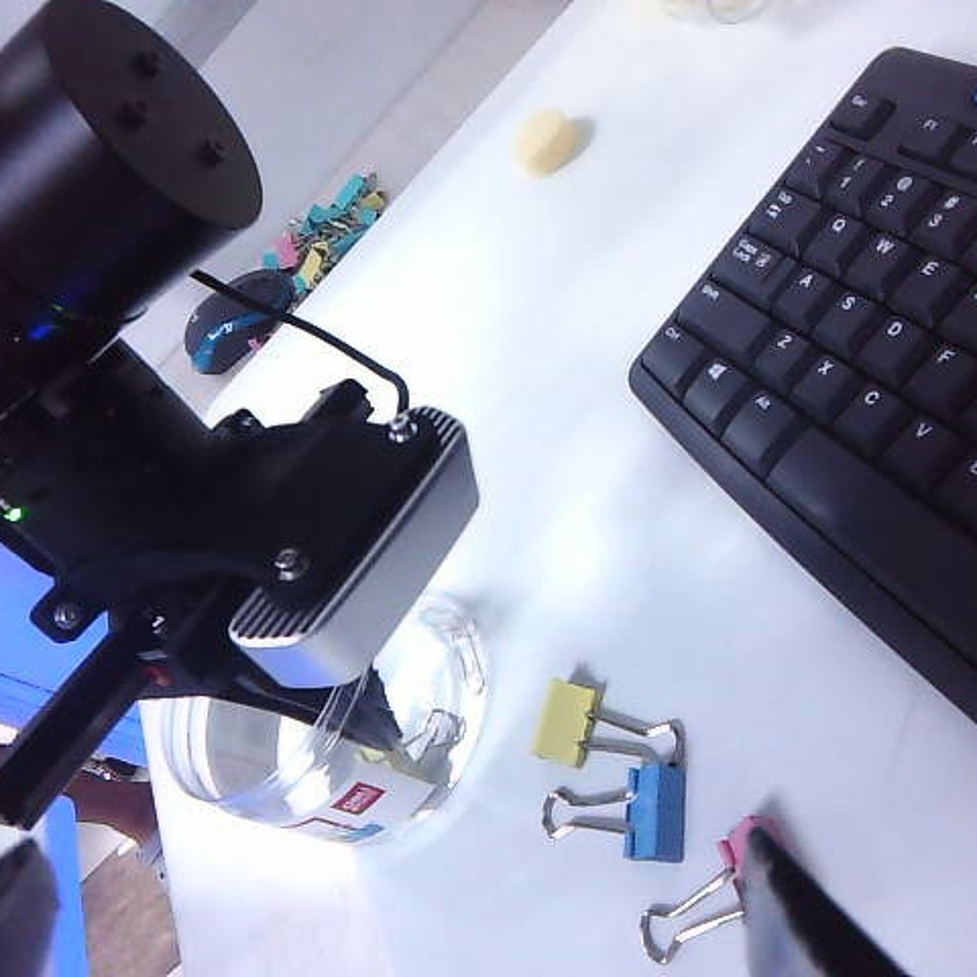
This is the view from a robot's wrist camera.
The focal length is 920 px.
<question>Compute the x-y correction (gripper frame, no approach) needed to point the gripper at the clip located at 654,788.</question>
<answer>5.4 centimetres to the right, 13.3 centimetres down</answer>
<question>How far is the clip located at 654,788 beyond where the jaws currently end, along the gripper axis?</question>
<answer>12.2 centimetres</answer>
